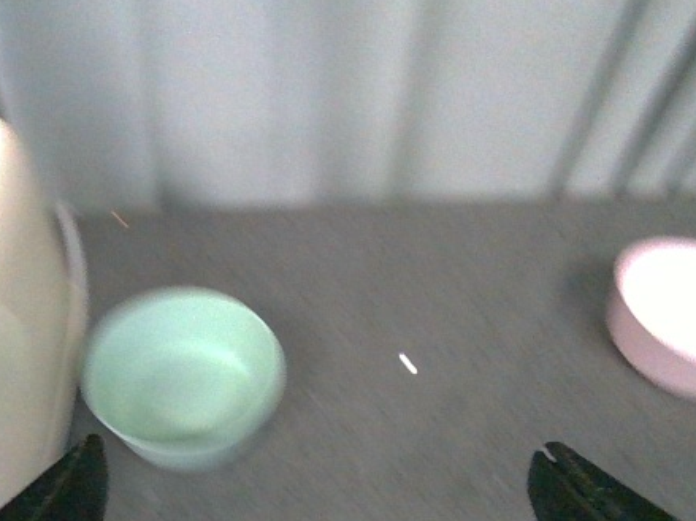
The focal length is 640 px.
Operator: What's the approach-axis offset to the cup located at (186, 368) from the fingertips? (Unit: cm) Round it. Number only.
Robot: 26
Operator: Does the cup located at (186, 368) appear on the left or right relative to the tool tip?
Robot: left
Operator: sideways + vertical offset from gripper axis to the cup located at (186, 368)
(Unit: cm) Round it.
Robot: 5 to the left and 15 down
